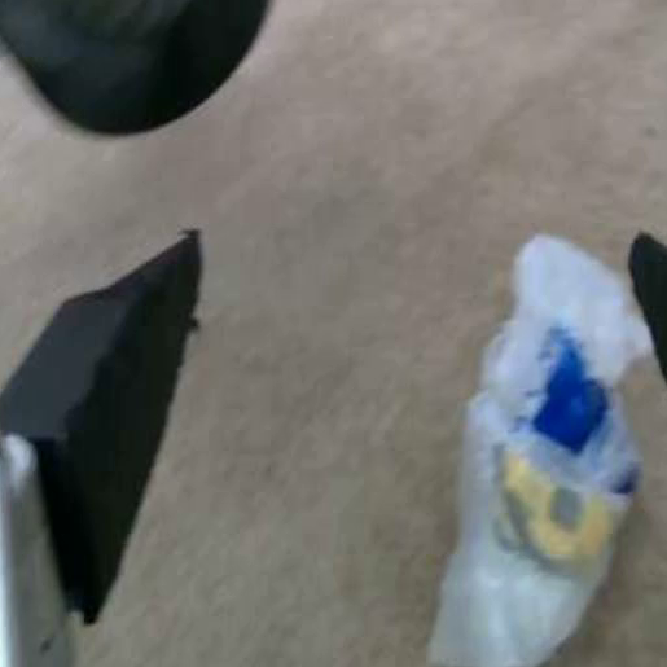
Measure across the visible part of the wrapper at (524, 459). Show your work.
Real span ≈ 7.7 cm
Edge pixels: (463, 450), (637, 477)
Span in pixels = √((637 - 463)² + (477 - 450)²) = 176 px
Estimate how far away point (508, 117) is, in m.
0.511
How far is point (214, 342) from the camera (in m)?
0.407
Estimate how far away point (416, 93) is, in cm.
55.1
